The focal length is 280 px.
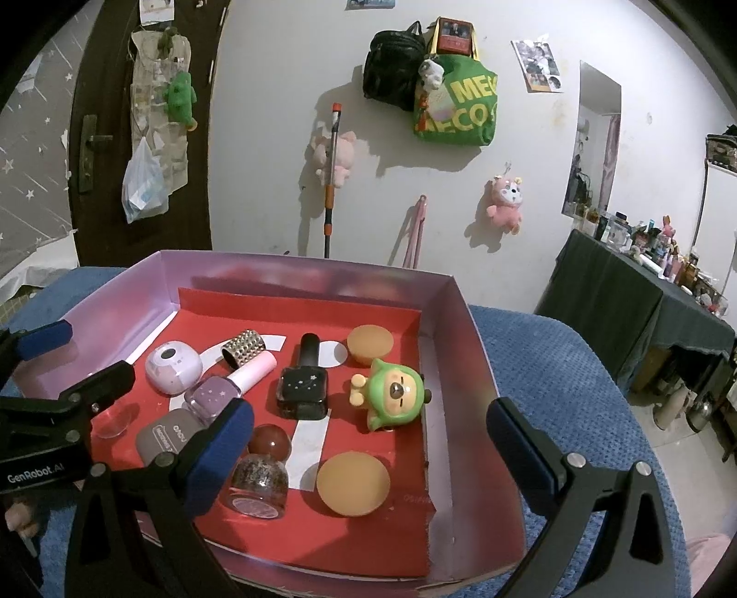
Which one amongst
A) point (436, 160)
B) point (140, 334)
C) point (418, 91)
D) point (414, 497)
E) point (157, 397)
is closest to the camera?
point (414, 497)

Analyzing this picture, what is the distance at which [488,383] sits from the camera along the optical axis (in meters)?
0.131

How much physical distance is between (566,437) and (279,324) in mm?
277

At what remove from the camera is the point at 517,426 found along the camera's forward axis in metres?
0.081

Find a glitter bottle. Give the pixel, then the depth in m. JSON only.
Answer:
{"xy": [260, 479], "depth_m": 0.115}

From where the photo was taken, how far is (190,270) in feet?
0.835

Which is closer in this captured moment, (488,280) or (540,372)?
(540,372)

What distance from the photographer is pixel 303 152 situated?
41.89 inches

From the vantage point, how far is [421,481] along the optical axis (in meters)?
0.145

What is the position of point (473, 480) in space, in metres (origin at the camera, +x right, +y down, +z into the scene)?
(0.052, 0.081, 0.118)

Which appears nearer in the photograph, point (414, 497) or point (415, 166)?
point (414, 497)

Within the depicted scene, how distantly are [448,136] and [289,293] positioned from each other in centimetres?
98.5

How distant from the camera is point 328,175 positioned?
39.70 inches

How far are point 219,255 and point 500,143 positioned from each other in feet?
3.983

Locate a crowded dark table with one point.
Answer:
(645, 295)

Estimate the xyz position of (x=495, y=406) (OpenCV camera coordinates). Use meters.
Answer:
(0.048, 0.033, 0.097)

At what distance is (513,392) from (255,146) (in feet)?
4.480

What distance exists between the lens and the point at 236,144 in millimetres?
1042

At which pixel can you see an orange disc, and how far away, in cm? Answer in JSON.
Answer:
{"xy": [353, 483], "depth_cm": 12.7}

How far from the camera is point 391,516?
0.126m
